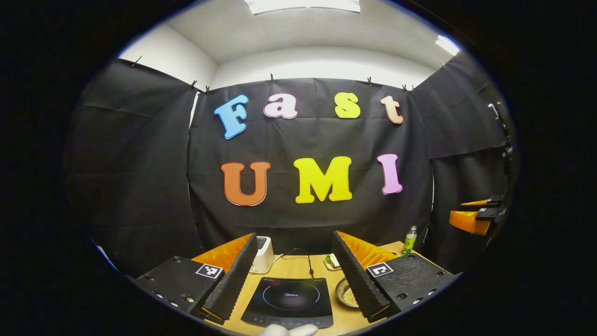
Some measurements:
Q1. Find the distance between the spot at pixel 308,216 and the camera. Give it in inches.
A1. ~32.2 in

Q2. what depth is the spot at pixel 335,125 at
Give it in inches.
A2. ~35.5 in

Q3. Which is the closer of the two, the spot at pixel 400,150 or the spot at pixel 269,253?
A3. the spot at pixel 269,253

